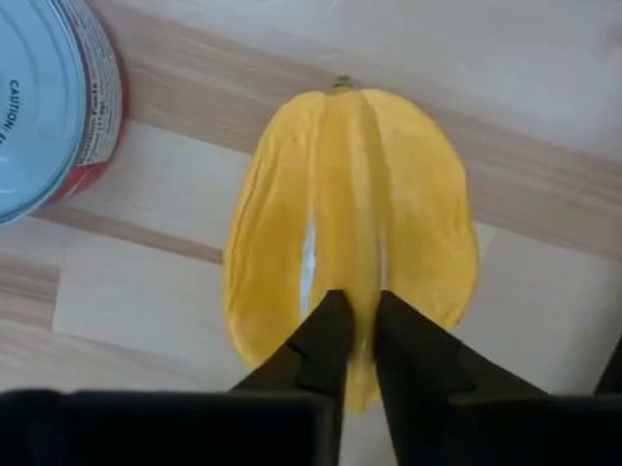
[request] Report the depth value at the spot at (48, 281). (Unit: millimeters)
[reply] 161 millimeters
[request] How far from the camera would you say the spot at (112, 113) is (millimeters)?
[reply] 134 millimeters
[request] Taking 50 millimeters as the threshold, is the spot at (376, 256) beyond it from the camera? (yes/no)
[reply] yes
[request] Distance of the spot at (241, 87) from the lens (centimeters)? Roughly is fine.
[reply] 15 centimeters
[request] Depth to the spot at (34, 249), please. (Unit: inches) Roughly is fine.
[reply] 6 inches
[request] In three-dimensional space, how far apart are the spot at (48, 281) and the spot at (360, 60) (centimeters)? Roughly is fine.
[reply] 14 centimeters
